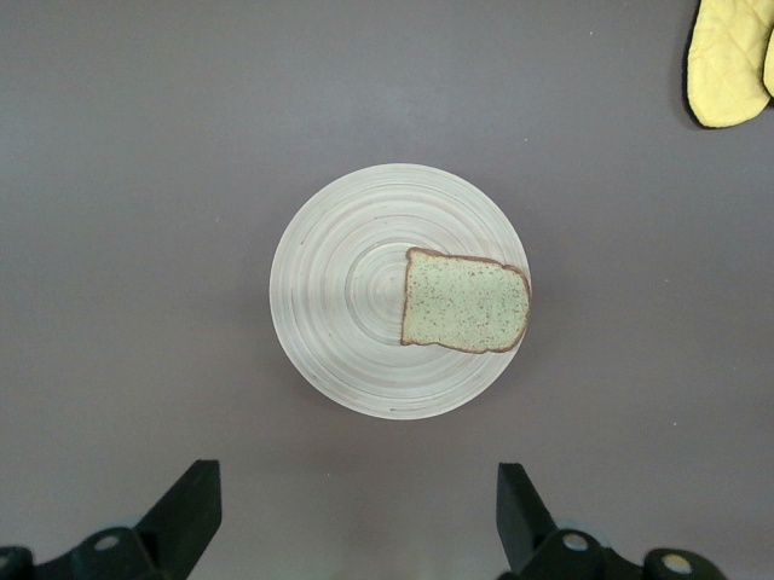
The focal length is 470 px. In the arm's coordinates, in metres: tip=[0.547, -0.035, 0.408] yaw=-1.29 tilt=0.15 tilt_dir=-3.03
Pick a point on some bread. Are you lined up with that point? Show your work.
Bread: pixel (466, 305)
Where the gripper would land: (390, 266)
Offset right in the image: about 0.086 m
Offset up in the image: about -0.038 m
Image right, in the arm's axes = (cos(yaw), sin(yaw)) = (cos(-1.29), sin(-1.29)) = (0.277, -0.961)
Image up, in the arm's axes = (-sin(yaw), cos(yaw)) = (0.961, 0.277)
Move = offset right * image right + offset up * image up = 0.086 * (0.277, -0.961) + (-0.038) * (0.961, 0.277) = (-0.013, -0.093) m
Goal = tip + move = (0.547, -0.035) + (-0.013, -0.093) = (0.534, -0.128) m
Length of the move = sqrt((-0.013)^2 + (-0.093)^2) = 0.094 m
Lined up (within 0.02 m)? 0.094 >= 0.02, so no
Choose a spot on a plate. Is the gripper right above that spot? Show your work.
Plate: pixel (336, 283)
Where the gripper would land: (390, 266)
Offset right in the image: about -0.064 m
Offset up in the image: about -0.018 m
Image right, in the arm's axes = (cos(yaw), sin(yaw)) = (cos(-1.29), sin(-1.29)) = (0.277, -0.961)
Image up, in the arm's axes = (-sin(yaw), cos(yaw)) = (0.961, 0.277)
Move = offset right * image right + offset up * image up = -0.064 * (0.277, -0.961) + (-0.018) * (0.961, 0.277) = (-0.035, 0.057) m
Goal = tip + move = (0.547, -0.035) + (-0.035, 0.057) = (0.512, 0.022) m
Length of the move = sqrt((-0.035)^2 + 0.057^2) = 0.067 m
Lined up (within 0.02 m)? 0.067 >= 0.02, so no
